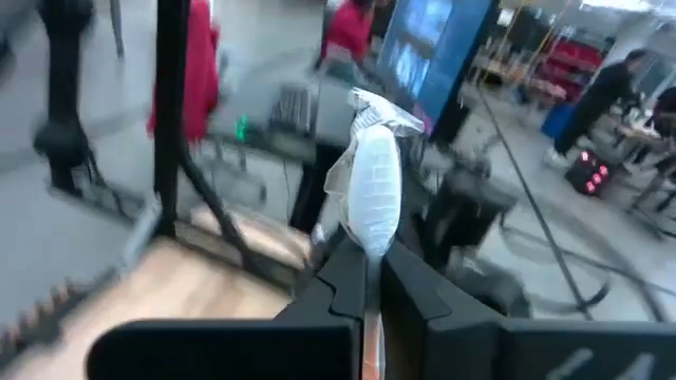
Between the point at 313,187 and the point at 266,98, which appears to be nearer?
the point at 313,187

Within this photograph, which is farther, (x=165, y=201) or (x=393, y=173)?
(x=165, y=201)

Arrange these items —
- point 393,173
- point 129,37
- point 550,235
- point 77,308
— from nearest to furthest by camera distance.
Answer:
point 393,173, point 77,308, point 550,235, point 129,37

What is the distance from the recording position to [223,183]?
2.37 meters

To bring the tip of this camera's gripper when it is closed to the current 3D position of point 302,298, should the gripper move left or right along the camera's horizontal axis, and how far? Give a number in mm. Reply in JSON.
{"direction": "left", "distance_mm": 17}

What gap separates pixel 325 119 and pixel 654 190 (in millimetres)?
5061

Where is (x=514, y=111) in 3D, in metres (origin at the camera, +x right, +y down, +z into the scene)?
(2.964, -1.341, 5.706)

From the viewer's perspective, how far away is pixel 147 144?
247.8cm

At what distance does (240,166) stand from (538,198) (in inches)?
127.09

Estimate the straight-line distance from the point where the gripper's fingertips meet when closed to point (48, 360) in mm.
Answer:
621

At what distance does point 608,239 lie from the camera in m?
3.50

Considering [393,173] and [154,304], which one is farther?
[154,304]

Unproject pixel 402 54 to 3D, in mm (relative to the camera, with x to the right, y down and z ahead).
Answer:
(219, -463, 1154)

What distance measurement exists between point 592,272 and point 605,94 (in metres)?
2.77

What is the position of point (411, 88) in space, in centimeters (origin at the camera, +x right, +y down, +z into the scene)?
(22.3, -31.4, 104.1)

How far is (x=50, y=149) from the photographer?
26.62 inches

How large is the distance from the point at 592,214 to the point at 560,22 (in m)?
2.97

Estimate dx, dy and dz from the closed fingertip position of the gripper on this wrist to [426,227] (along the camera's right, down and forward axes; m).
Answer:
(0.072, 0.015, 0.213)

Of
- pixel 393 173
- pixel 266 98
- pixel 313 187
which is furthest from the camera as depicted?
pixel 266 98

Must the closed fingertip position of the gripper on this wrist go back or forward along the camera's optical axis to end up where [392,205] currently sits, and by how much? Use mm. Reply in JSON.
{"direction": "back", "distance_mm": 18}

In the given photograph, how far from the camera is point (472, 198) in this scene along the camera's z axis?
290mm

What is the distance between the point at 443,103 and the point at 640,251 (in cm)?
394.3

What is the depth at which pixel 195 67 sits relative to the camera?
5.041 ft

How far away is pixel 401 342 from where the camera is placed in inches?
2.90

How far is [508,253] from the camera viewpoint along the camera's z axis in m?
2.76

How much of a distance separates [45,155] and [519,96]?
6.21m

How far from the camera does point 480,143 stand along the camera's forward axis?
14.978 ft
